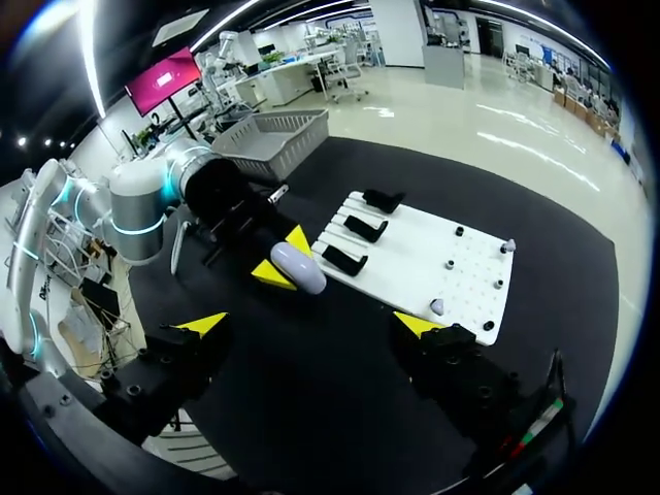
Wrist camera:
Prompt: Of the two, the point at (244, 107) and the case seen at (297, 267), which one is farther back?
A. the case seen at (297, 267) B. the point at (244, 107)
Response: B

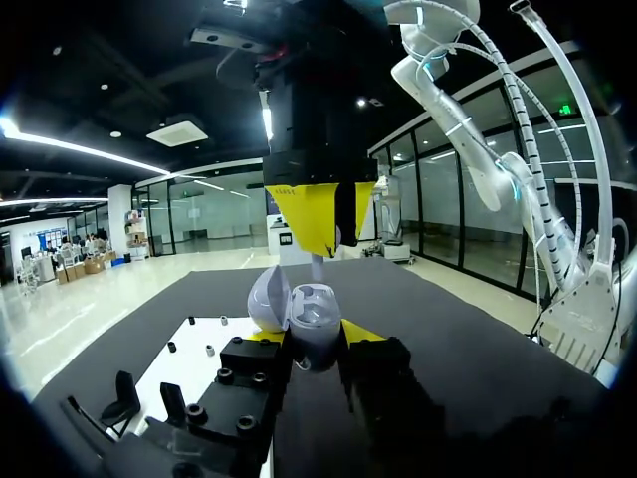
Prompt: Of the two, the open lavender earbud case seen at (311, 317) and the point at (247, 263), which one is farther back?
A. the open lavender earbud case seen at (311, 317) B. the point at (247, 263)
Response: B

